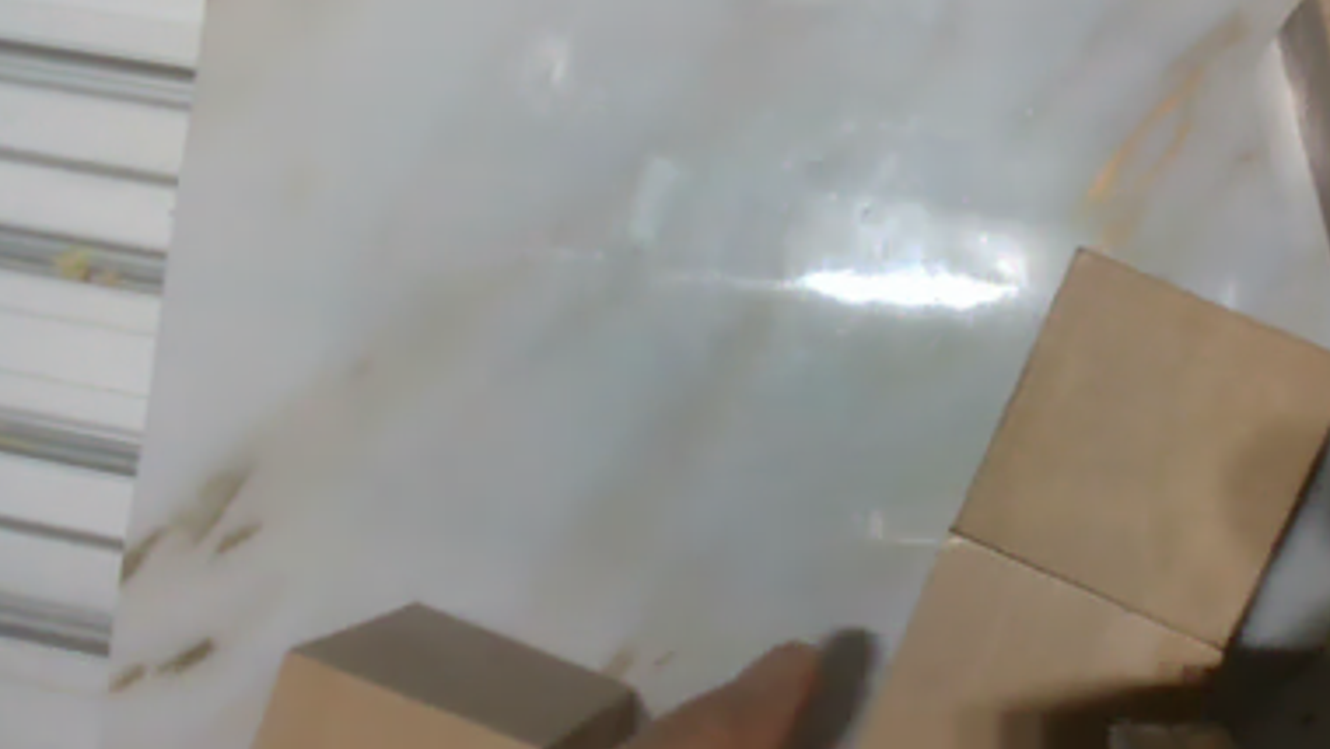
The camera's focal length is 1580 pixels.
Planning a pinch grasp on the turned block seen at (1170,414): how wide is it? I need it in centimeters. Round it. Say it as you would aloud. six centimetres
